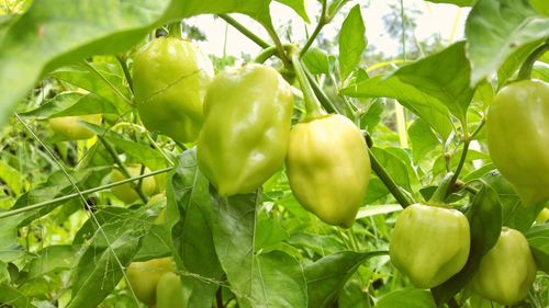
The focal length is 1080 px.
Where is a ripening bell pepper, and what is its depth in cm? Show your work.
Pixel: (245, 128)
Edges: (227, 195), (260, 65)
Apparent span = sqrt((260 - 227)**2 + (195 - 65)**2) = 134 px
Physical span ~ 5.2 cm
Distance from the camera = focal length * physical span / apparent span = 1080 * 5.2 / 134 = 41.9 cm
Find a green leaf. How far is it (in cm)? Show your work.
Pixel: (193, 230)
Edges: (183, 152), (203, 306)
Apparent span = sqrt((203 - 183)**2 + (306 - 152)**2) = 155 px
Physical span ~ 6.9 cm
Distance from the camera = focal length * physical span / apparent span = 1080 * 6.9 / 155 = 48.1 cm
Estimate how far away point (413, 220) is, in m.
0.454
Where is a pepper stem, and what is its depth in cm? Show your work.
Pixel: (306, 89)
Edges: (292, 50), (316, 116)
Apparent span = sqrt((316 - 292)**2 + (116 - 50)**2) = 70 px
Physical span ~ 2.9 cm
Distance from the camera = focal length * physical span / apparent span = 1080 * 2.9 / 70 = 44.7 cm
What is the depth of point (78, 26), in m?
0.317
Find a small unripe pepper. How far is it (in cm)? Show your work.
Pixel: (429, 243)
Edges: (411, 280), (449, 208)
Apparent span = sqrt((449 - 411)**2 + (280 - 208)**2) = 81 px
Physical span ~ 3.4 cm
Distance from the camera = focal length * physical span / apparent span = 1080 * 3.4 / 81 = 45.3 cm
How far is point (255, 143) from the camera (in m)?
0.412
